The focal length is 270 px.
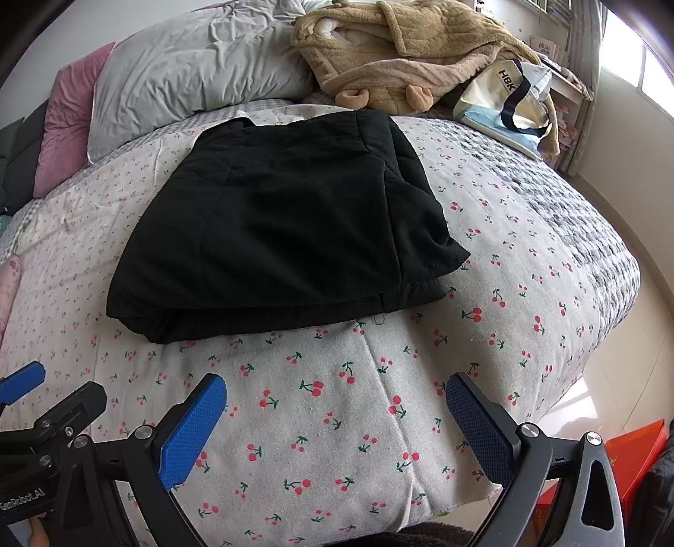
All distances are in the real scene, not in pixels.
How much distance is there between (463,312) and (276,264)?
15.4cm

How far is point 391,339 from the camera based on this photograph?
0.663ft

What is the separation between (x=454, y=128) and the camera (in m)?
0.475

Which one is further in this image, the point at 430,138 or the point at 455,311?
the point at 430,138

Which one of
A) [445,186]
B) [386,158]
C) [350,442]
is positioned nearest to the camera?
[350,442]

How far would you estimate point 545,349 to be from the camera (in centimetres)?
16.8

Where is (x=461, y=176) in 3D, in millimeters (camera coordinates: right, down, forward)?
(172, -137, 323)

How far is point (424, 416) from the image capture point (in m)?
0.164

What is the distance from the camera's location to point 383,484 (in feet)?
0.434

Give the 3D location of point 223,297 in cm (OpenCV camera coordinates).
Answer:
(-7.3, 1.5, 16.1)

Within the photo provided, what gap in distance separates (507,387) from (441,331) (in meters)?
0.074

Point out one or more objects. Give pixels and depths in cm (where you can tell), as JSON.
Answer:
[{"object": "black garment", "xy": [283, 220], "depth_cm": 17.8}, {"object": "grey pillow", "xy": [197, 73]}, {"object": "bed", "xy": [552, 271], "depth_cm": 21.2}]

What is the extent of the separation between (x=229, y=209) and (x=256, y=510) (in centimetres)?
21.5

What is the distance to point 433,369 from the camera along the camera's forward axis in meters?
0.189

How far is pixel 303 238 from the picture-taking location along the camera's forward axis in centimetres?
16.8

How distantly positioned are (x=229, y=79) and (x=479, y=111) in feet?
2.225

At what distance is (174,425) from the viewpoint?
0.067m

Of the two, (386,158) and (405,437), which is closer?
(405,437)
